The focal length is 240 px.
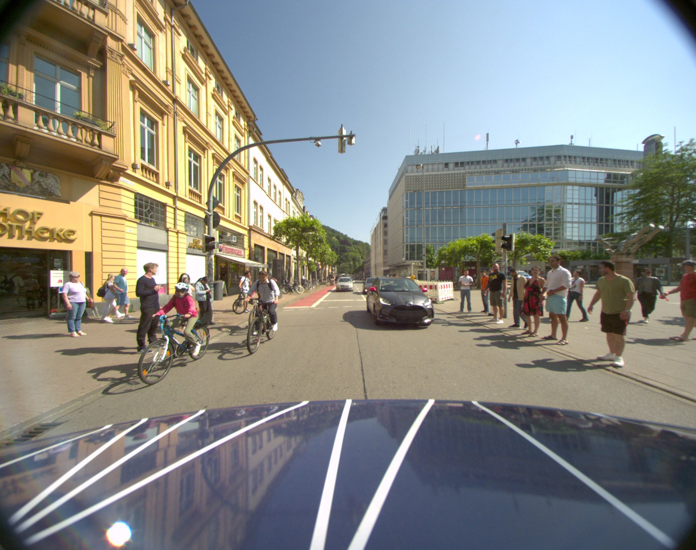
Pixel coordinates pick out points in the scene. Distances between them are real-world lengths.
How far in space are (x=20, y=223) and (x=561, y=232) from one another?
74.1m

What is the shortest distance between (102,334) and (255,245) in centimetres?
1778

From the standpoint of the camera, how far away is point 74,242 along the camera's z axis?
28.0 ft

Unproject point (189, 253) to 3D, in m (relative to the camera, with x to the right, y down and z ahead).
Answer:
(-9.04, -1.36, 13.83)

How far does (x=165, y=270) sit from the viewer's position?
12.2 metres

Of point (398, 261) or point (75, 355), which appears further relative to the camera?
point (398, 261)

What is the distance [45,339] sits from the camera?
6.38 metres

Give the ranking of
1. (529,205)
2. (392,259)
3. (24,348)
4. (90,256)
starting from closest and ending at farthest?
(24,348), (90,256), (529,205), (392,259)

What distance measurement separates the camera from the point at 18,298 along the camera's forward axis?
30.2 ft

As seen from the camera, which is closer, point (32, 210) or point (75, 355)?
point (75, 355)

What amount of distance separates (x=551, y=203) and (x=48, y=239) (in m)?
73.3

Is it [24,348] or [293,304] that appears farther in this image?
[293,304]

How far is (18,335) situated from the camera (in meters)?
6.71

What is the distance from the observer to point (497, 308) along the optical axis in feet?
24.9

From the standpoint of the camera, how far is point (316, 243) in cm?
2418

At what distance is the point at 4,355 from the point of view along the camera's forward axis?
16.9ft

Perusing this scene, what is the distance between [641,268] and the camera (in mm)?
28962

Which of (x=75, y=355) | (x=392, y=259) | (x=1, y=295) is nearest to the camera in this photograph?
(x=75, y=355)

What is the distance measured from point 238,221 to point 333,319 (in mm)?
15517

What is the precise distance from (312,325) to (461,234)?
57.9 metres

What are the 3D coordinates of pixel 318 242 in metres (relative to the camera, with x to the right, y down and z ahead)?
(-3.06, -3.56, 24.37)

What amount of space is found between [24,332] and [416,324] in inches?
460

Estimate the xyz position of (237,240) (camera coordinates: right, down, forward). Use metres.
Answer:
(-9.75, -3.27, 21.34)
